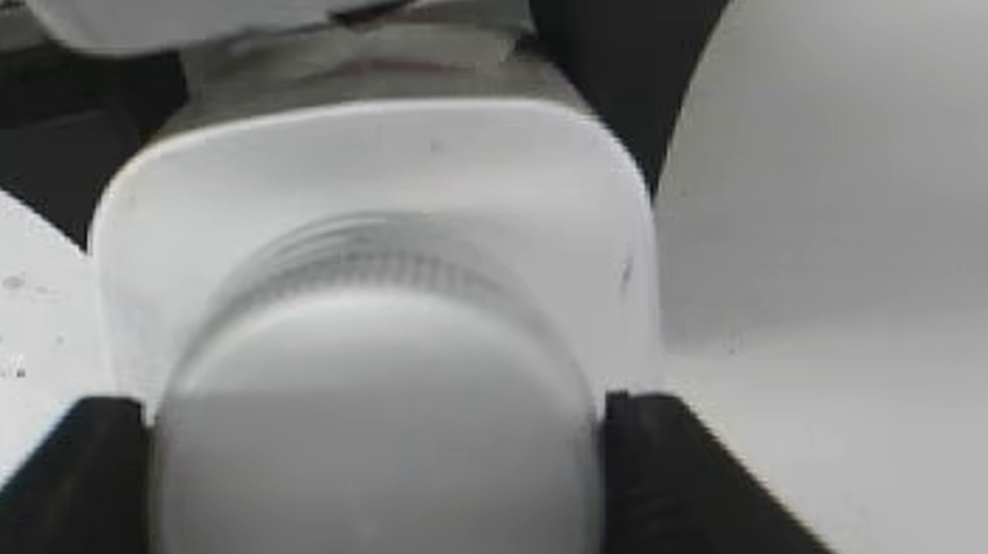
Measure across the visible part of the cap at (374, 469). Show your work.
Actual span ≈ 3.5 cm
Edges: (156, 469), (598, 469)
Span in the image = 598 − 156 = 442 px
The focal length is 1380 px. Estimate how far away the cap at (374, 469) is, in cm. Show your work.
Depth = focal length × actual span ÷ span in the image = 1380 × 3.5 ÷ 442 = 10.9 cm
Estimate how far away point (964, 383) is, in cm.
24.1
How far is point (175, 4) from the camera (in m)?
0.096
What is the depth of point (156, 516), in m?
0.109
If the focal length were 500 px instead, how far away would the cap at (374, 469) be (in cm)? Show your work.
Depth = focal length × actual span ÷ span in the image = 500 × 3.5 ÷ 442 = 4.0 cm
